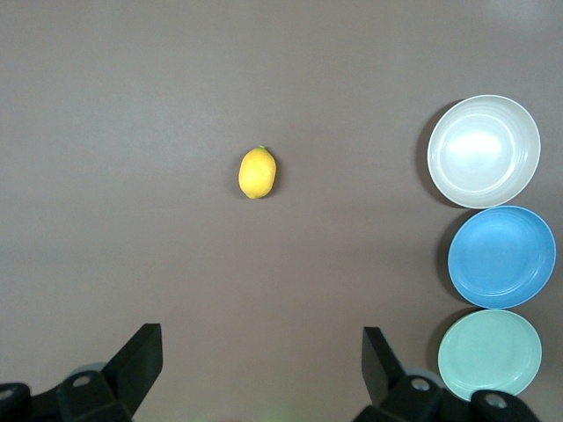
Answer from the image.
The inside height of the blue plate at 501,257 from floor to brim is 1.4 cm.
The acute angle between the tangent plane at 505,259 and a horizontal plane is 0°.
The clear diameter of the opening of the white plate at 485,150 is 18.2 cm.
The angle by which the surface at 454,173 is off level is 1°.
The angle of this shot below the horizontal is 82°.
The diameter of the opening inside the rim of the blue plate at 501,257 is 18.2 cm.
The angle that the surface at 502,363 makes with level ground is 0°.
